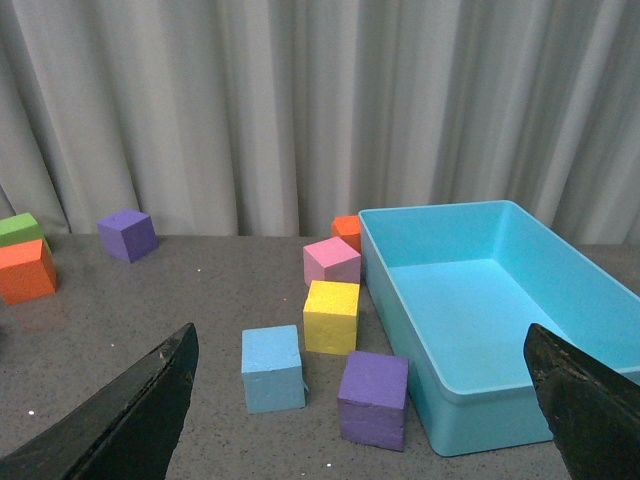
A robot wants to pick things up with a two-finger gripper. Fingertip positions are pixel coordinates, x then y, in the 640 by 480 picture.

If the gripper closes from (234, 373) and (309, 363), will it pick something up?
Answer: Yes

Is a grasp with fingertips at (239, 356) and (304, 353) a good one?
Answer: Yes

